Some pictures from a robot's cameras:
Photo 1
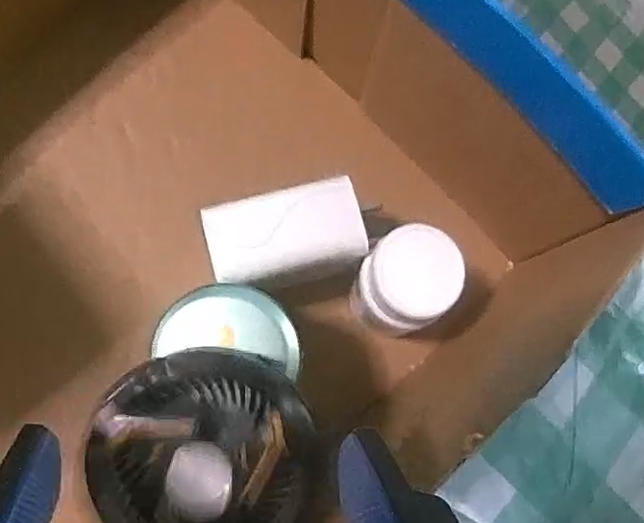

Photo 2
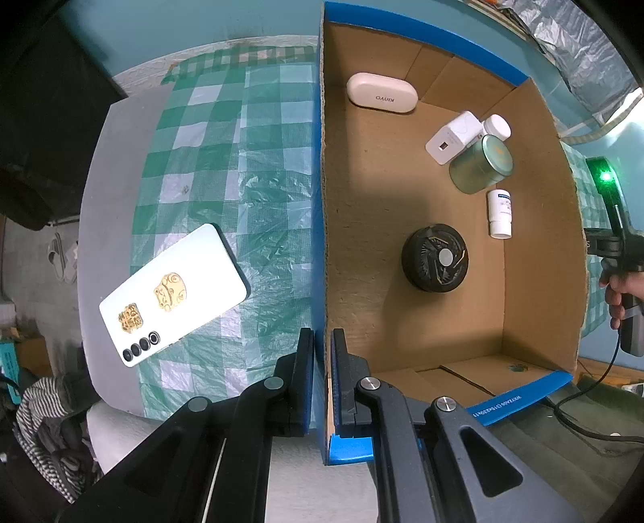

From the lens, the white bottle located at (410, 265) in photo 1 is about 17.7 centimeters away.
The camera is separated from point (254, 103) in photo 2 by 20.6 centimeters.
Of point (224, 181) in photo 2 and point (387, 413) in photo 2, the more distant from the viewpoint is point (224, 181) in photo 2.
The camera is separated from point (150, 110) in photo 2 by 19.3 centimeters.
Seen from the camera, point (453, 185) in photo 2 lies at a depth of 22.1 centimeters.
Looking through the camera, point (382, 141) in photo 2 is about 21.5 centimeters away.
